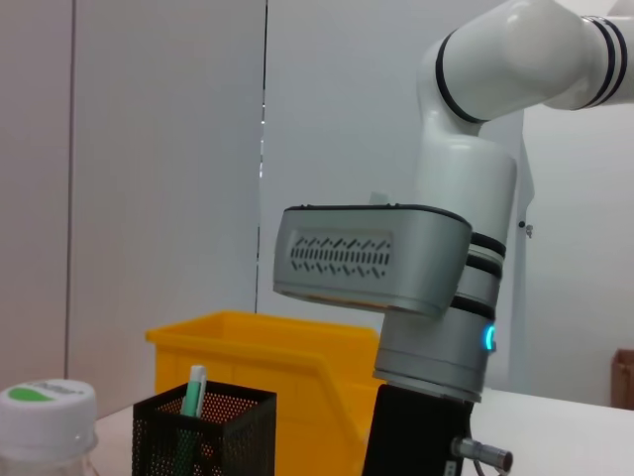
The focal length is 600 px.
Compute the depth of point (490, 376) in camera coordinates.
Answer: 87.8 centimeters
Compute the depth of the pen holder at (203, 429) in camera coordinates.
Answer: 37.6 centimeters
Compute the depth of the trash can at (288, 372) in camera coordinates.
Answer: 51.5 centimeters
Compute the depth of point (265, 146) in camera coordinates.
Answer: 98.6 centimeters
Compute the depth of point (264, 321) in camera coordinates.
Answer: 66.4 centimeters
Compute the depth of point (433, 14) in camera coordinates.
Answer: 88.4 centimeters
